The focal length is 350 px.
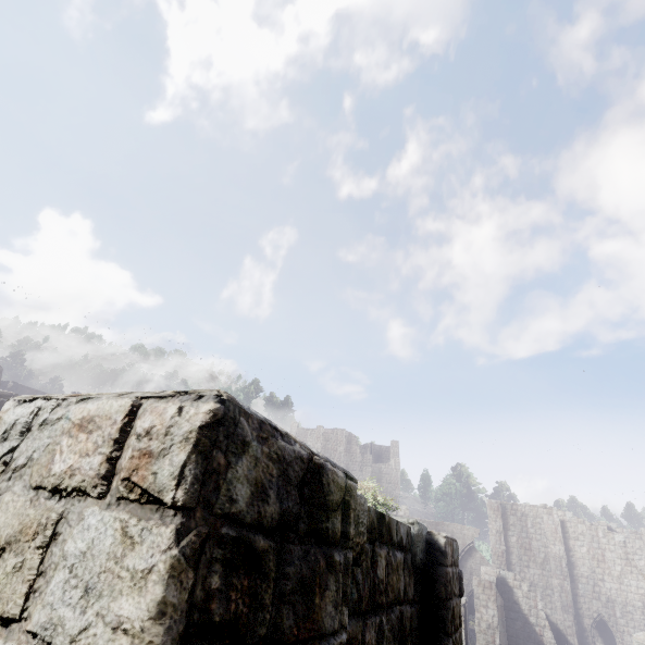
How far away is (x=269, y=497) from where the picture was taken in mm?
1265

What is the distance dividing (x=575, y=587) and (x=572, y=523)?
5121 millimetres

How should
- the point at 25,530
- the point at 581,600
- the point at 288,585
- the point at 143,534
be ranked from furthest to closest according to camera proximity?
1. the point at 581,600
2. the point at 288,585
3. the point at 25,530
4. the point at 143,534

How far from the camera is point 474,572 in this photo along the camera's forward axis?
1397 inches

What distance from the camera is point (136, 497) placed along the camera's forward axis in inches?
40.3

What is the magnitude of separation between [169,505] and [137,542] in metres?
0.12

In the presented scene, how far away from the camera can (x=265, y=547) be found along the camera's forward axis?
1215 millimetres

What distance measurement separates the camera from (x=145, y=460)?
1.09 meters

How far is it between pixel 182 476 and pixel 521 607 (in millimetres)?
35091

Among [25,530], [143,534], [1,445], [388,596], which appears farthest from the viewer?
[388,596]

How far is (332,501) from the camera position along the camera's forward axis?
67.3 inches

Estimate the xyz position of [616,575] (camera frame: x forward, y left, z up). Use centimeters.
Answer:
(3110, -2567, -2235)

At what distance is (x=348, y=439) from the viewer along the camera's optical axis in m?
64.5

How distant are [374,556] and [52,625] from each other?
8.96 ft

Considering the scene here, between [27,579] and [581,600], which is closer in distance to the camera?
[27,579]

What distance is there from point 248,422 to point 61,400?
861mm

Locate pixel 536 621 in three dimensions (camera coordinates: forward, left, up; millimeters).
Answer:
(24902, -14988, -21095)

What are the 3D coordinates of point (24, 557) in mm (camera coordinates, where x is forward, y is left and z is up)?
(1073, 916, -727)

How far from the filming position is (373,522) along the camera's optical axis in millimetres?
3128

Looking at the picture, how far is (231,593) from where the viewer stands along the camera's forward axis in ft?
3.43

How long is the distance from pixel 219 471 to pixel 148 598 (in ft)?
1.05

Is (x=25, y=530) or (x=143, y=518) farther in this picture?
(x=25, y=530)

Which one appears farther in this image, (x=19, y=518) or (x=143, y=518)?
(x=19, y=518)
